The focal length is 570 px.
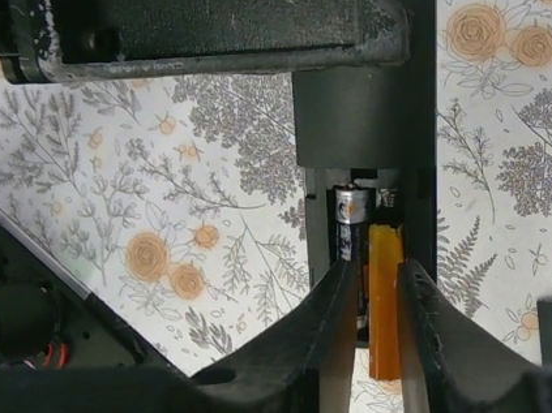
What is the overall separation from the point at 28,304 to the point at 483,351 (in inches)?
17.81

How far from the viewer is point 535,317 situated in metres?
0.349

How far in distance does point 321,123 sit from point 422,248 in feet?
0.148

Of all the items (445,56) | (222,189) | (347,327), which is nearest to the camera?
(347,327)

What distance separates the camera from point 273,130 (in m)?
0.428

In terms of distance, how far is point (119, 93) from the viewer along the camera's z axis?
486 mm

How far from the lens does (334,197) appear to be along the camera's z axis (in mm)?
156

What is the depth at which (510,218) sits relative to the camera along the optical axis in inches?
14.01

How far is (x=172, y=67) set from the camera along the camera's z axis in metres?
0.136

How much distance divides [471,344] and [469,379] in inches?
0.61

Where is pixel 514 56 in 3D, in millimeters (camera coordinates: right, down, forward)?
(159, -100, 354)

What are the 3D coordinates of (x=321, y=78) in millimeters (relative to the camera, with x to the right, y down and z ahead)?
(12, -33, 145)

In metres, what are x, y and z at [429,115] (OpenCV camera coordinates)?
(0.041, -0.024, 0.145)

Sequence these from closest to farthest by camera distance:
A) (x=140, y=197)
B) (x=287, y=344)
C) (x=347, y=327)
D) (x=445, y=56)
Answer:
(x=287, y=344), (x=347, y=327), (x=445, y=56), (x=140, y=197)

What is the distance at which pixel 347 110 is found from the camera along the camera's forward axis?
5.66 inches

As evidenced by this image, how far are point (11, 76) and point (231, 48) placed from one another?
53 millimetres

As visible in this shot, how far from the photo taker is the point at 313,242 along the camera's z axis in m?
0.165

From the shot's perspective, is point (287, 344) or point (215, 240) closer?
point (287, 344)

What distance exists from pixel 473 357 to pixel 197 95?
0.401 meters

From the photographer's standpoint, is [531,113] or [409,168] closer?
[409,168]

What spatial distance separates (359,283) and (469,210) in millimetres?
239

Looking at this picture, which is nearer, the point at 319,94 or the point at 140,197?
the point at 319,94

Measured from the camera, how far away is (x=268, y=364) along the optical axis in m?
0.081
